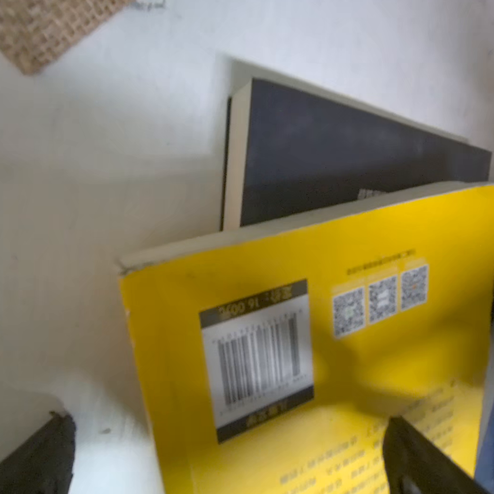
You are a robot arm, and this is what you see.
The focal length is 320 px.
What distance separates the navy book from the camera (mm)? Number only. 114
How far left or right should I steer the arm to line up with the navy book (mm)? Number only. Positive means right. 41
